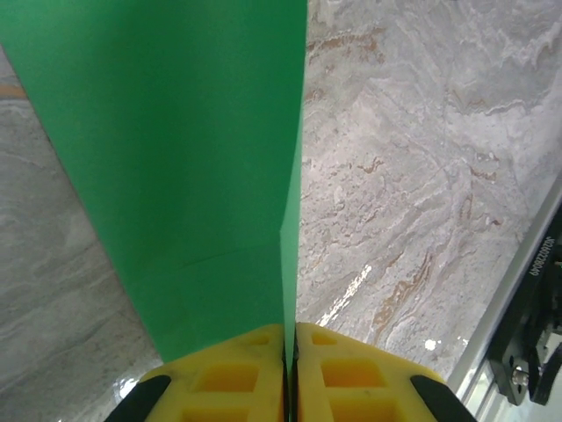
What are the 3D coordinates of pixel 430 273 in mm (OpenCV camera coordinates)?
(78, 33, 183)

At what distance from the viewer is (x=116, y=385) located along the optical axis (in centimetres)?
9.2

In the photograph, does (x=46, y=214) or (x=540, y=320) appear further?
(x=540, y=320)

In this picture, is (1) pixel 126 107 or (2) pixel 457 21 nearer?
(1) pixel 126 107

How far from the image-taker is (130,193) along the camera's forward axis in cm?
8.9

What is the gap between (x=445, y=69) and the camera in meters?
0.17

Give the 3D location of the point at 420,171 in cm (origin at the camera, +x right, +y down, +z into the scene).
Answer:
(6.6, -1.9, 16.9)

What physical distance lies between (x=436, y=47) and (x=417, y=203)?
7.7 centimetres

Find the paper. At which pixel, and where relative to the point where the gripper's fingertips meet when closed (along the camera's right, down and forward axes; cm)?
(176, 158), offset (-3.1, -5.0, 0.2)

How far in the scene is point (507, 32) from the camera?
0.21m

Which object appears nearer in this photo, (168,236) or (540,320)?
(168,236)

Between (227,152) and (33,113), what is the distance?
48 mm

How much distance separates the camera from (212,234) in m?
0.10

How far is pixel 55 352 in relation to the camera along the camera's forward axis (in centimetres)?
8.3

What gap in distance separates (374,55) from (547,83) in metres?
0.20

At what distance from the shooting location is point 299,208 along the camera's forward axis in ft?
0.41

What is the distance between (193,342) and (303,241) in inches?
2.00

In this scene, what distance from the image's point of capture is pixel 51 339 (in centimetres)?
8.2
